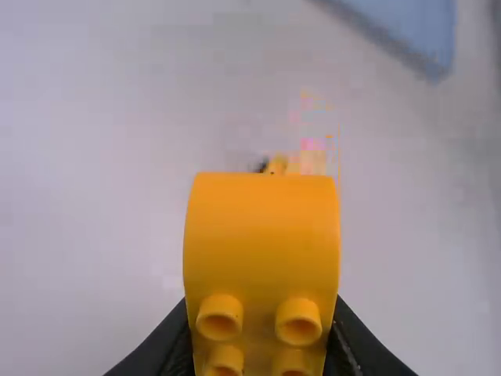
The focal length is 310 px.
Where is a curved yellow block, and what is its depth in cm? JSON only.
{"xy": [262, 244], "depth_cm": 6.6}
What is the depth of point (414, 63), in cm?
42.5
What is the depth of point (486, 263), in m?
0.30
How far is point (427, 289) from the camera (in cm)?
26.1
